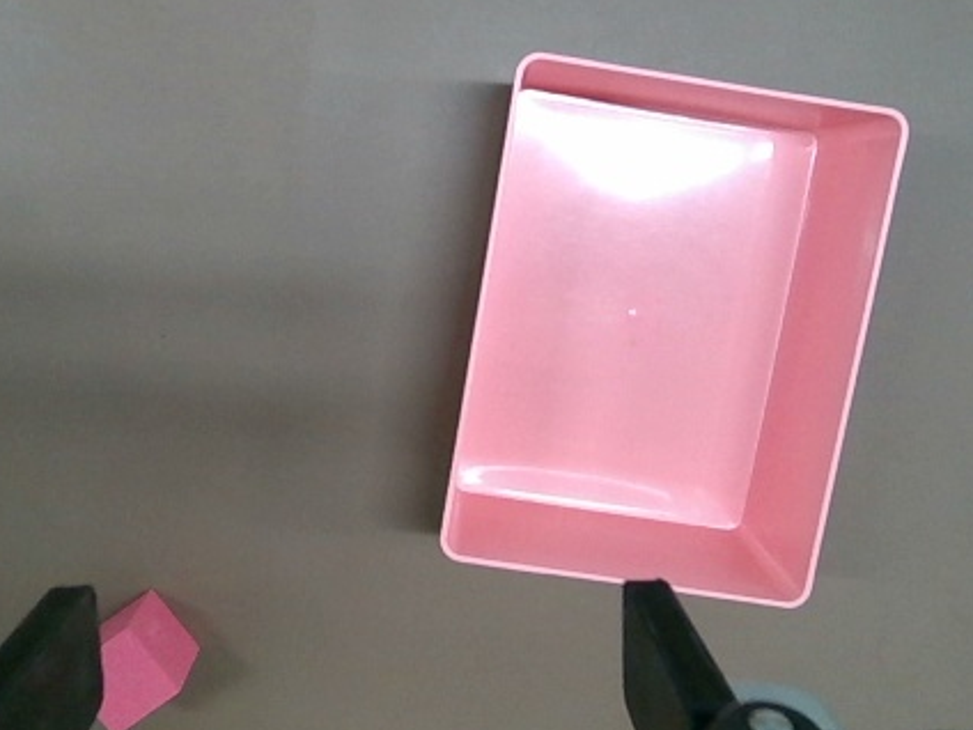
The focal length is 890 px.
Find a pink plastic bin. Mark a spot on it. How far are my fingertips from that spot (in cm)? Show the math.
Where the fingertips would meet: at (362, 595), depth: about 16.4 cm
Pink plastic bin: at (673, 324), depth: about 64.4 cm
Ahead = object depth - fingertip depth = 64.4 - 16.4 = 48.0 cm
Right of the fingertips: about 19.4 cm
Down from the fingertips: about -2.2 cm
Total distance = sqrt(ahead^2 + right^2 + down^2) = sqrt(48.0^2 + 19.4^2 + (-2.2)^2) = 51.8 cm
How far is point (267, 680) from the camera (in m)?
0.68
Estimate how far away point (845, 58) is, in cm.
62.0
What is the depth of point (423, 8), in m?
0.62
